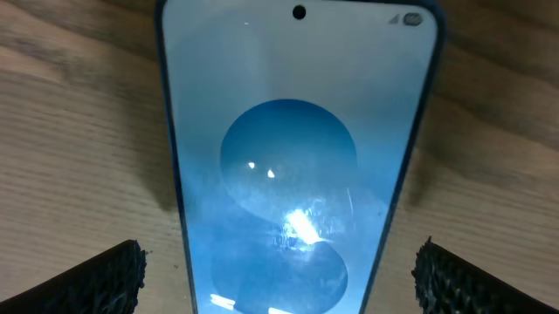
How far from the camera would you say the phone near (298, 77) is? Measure in centimetres. Round it. Just the number. 8
on the wrist cam picture how far up or down is the phone from where the fingers aim
Measure in centimetres. Round it. up: 6
